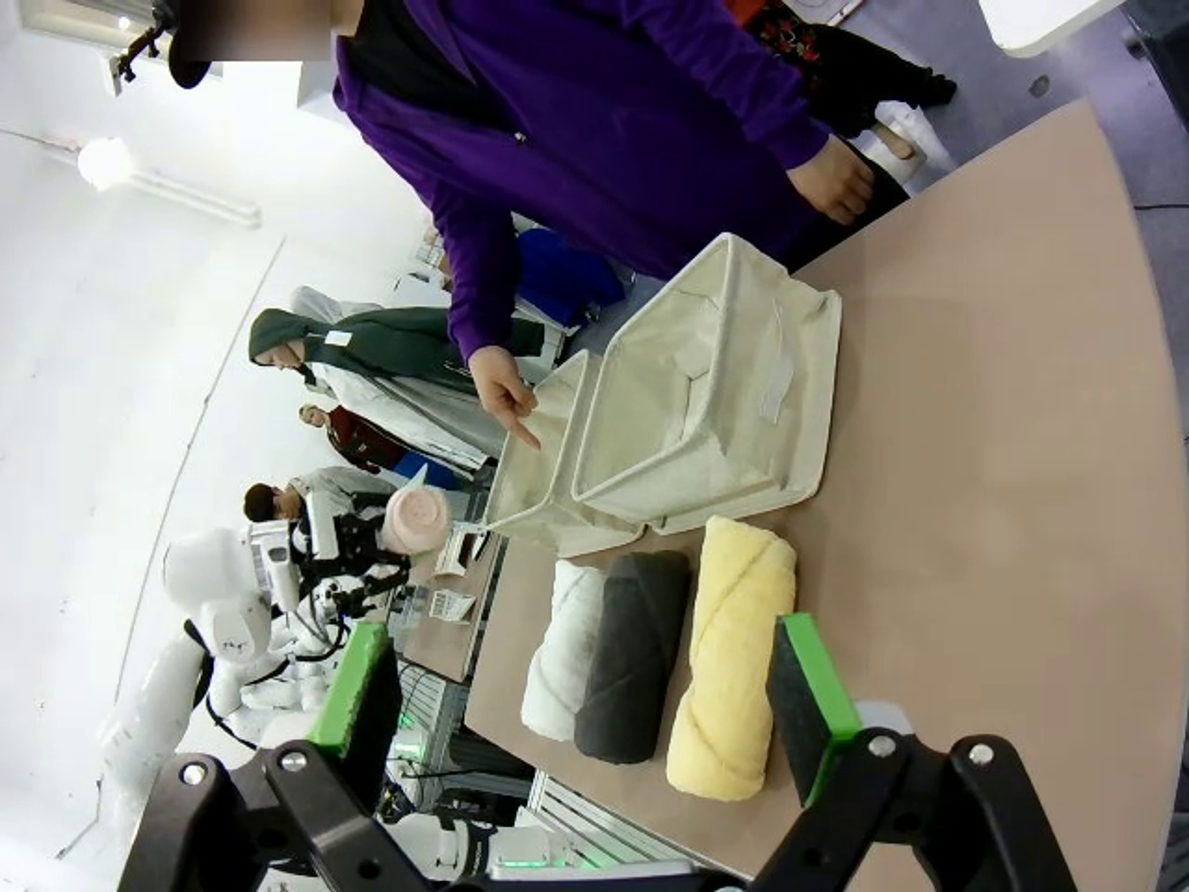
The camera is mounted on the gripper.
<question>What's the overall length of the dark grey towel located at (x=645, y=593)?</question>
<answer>20.9cm</answer>
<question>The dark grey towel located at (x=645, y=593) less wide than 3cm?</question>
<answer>No</answer>
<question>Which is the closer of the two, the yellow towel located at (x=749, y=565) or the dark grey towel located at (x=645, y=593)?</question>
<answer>The yellow towel</answer>
